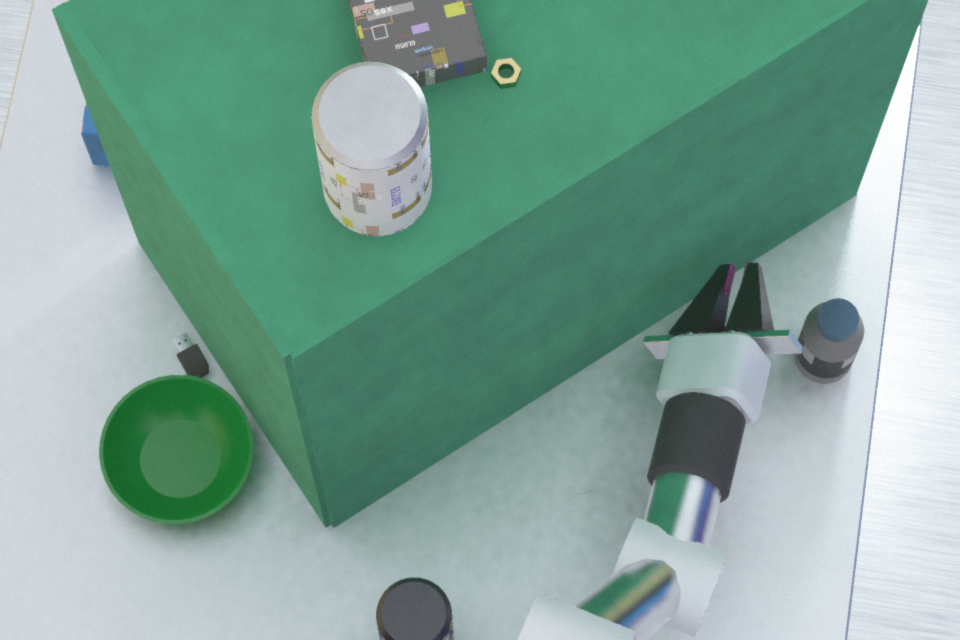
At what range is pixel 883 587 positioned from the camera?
2924mm

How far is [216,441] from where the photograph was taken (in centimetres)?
208.1

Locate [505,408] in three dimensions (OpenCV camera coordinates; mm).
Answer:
(19, 66, 2061)

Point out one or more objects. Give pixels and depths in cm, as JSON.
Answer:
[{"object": "plug", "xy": [191, 357], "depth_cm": 209.7}, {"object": "can", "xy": [373, 148], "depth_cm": 155.1}]

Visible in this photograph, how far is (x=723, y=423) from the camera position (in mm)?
1937

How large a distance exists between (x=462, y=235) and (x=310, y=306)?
0.102 m

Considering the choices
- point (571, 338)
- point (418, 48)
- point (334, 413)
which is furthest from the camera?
point (571, 338)

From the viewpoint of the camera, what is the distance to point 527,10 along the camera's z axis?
170.9cm

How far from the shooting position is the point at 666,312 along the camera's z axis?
6.898ft

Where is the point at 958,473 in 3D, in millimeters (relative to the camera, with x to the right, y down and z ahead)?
(516, 166, 2962)

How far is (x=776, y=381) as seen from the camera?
2.098m

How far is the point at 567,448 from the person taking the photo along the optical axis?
208.2cm

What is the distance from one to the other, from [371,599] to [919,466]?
1073 mm

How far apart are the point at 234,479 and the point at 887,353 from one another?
113.9 centimetres

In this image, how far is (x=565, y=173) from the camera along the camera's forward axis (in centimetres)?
167.6

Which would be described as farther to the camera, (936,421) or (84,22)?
(936,421)

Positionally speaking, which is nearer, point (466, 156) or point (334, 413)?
point (466, 156)
